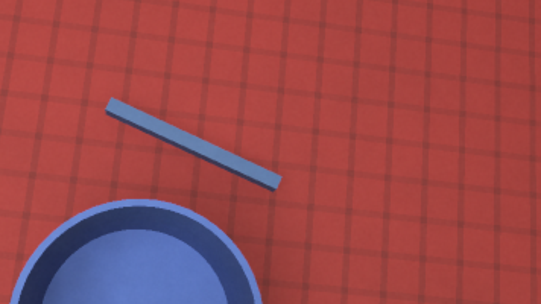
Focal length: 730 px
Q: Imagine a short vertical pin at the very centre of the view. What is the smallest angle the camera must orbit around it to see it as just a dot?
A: 17 deg
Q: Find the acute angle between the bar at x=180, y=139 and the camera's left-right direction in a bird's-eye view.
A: 23 deg
